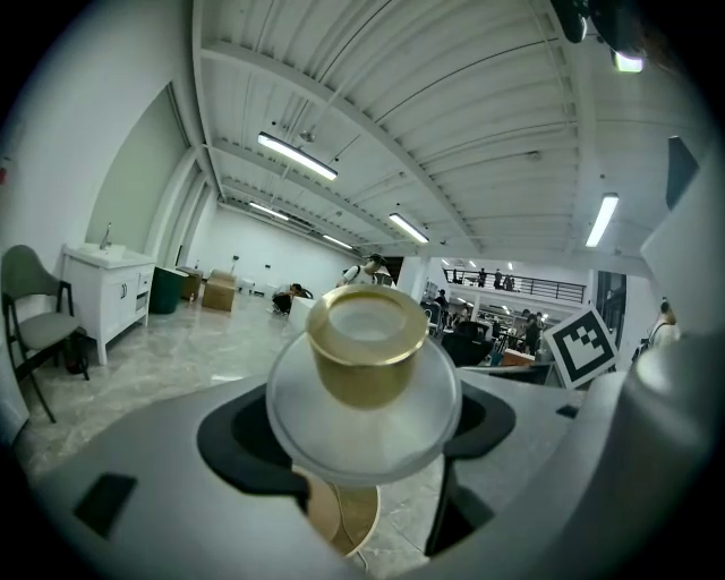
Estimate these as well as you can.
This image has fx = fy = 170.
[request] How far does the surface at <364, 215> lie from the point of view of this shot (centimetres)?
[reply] 390.4
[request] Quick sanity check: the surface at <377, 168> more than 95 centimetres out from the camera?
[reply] Yes.
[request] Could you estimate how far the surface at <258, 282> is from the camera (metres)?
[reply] 4.881
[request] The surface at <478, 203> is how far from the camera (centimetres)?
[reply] 230.3
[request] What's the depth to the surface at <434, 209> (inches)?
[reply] 115.1
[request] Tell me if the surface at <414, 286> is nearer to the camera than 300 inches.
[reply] Yes.
